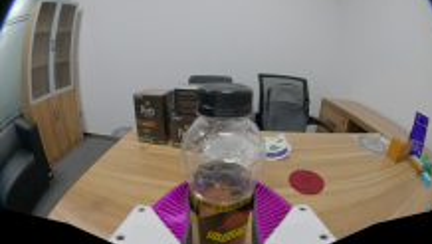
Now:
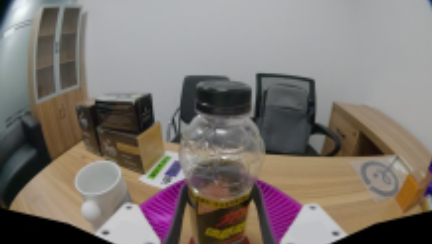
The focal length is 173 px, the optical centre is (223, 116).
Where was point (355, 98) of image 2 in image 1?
[339, 94]
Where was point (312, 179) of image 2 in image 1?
[331, 144]
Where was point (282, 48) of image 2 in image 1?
[276, 52]
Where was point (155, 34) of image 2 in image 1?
[157, 35]
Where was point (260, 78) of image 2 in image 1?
[261, 78]
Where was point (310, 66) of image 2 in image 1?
[300, 67]
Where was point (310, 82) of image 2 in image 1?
[303, 81]
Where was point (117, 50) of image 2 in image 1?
[116, 50]
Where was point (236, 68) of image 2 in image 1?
[236, 69]
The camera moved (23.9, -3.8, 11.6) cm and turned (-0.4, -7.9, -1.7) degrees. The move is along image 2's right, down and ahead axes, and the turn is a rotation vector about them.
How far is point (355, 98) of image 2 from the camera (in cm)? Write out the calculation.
In image 1: (339, 94)
Lens distortion: too large to triangulate
Depth ≈ 133.7 cm
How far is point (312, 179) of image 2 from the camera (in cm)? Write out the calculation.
In image 1: (331, 144)
Lens distortion: too large to triangulate
Depth ≈ 34.4 cm
